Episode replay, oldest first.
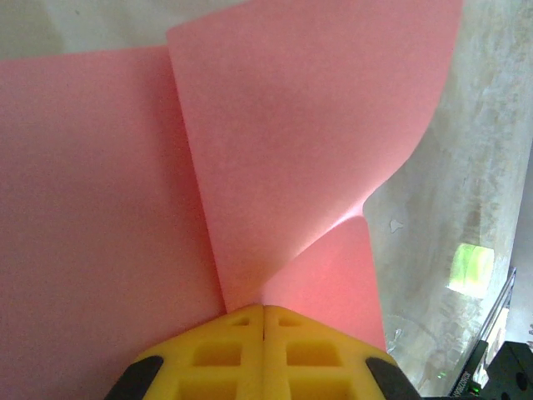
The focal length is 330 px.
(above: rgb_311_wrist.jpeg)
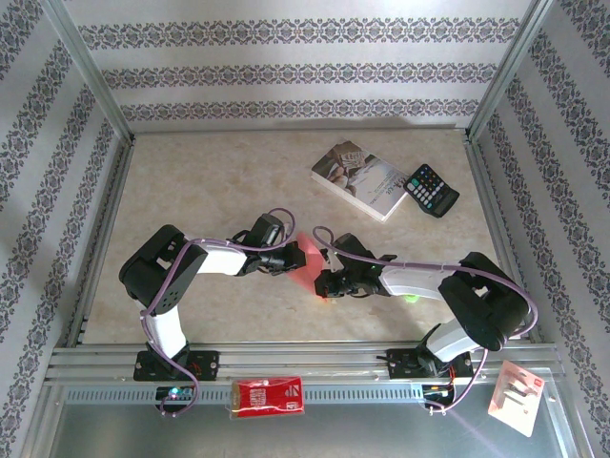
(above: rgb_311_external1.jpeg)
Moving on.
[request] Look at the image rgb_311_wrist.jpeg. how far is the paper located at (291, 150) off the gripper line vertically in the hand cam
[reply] 4.6 cm up
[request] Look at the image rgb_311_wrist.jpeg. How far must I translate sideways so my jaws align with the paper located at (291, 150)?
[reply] 0.7 cm to the right
